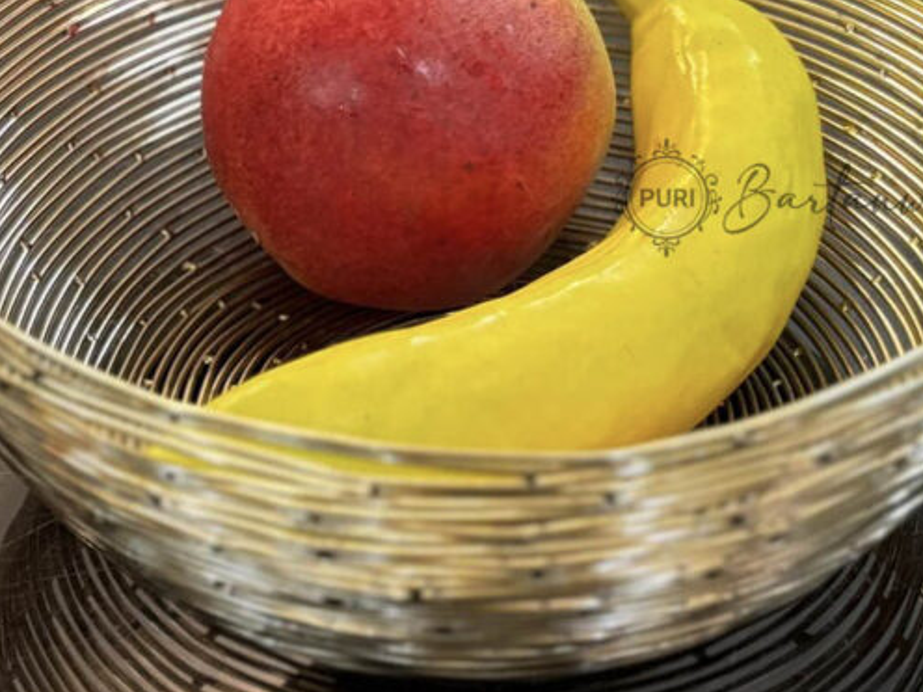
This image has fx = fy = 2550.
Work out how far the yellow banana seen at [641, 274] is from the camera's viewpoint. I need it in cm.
51.7
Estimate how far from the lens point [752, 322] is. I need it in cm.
52.7
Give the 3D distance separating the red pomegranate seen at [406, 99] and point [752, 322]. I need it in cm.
8.5
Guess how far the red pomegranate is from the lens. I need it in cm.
52.5
